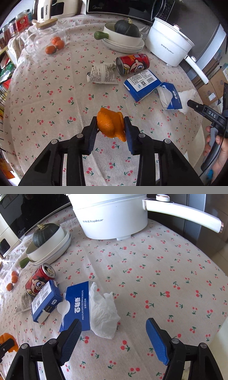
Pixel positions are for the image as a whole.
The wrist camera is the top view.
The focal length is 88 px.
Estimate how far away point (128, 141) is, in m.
0.076
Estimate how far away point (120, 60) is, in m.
0.203
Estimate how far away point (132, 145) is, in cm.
6.6
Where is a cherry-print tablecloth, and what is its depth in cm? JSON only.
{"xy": [57, 100], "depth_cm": 16.9}
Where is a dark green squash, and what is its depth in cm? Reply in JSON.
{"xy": [126, 28], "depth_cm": 23.0}
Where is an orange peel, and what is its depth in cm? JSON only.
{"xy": [109, 124], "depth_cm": 9.4}
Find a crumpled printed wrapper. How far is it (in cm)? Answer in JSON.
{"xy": [101, 73], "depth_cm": 19.3}
